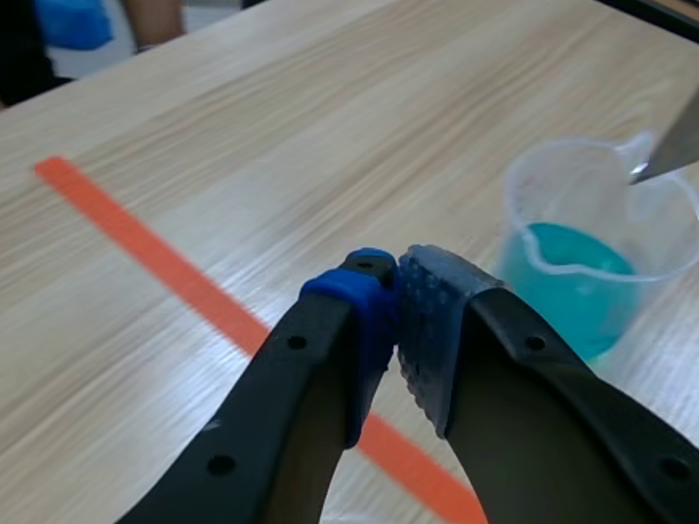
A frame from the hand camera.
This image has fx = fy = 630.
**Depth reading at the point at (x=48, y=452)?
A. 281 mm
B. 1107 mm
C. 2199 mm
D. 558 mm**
A. 281 mm

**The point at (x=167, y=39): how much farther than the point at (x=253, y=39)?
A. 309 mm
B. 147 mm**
B. 147 mm

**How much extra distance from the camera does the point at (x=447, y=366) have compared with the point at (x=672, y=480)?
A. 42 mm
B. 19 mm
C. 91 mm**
A. 42 mm

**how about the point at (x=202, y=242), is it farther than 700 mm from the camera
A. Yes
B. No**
B. No

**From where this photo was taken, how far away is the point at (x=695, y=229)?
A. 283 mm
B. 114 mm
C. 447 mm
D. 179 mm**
A. 283 mm

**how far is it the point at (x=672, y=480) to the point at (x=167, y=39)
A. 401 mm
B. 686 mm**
B. 686 mm

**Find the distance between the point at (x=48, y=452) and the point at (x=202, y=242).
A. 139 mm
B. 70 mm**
A. 139 mm

